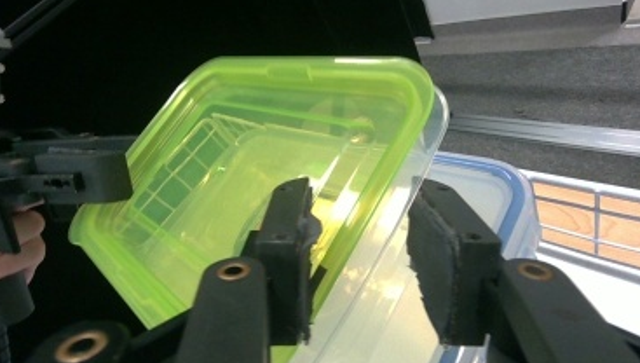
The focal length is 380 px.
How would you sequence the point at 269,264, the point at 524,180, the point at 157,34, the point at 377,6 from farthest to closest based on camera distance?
1. the point at 377,6
2. the point at 157,34
3. the point at 524,180
4. the point at 269,264

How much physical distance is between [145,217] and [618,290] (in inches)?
15.31

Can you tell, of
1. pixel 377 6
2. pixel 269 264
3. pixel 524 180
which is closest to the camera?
pixel 269 264

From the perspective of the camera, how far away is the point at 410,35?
132.2 centimetres

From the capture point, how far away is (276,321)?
7.9 cm

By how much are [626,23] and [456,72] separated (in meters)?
0.601

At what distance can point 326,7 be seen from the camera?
135.9cm

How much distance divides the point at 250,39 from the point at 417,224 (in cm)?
127.1

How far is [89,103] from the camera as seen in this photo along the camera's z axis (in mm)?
972

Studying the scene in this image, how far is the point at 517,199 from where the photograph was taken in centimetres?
14.0

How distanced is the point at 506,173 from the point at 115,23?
1082 mm

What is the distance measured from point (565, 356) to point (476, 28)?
187.8cm

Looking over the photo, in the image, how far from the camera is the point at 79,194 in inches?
7.04

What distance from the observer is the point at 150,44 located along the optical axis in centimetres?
104.0

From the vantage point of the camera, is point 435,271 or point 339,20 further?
point 339,20

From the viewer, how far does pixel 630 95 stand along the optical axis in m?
1.169

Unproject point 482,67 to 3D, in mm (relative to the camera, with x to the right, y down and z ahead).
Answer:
(677, -476, 1569)

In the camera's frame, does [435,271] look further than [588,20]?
No

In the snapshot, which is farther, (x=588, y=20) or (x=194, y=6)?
(x=588, y=20)

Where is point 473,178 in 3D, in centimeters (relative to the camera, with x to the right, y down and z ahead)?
(6.3, -0.1, 15.5)

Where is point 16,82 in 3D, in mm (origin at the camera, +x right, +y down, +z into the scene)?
(-680, -221, 864)

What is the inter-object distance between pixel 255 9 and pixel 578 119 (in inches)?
43.64

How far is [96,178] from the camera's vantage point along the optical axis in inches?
6.93
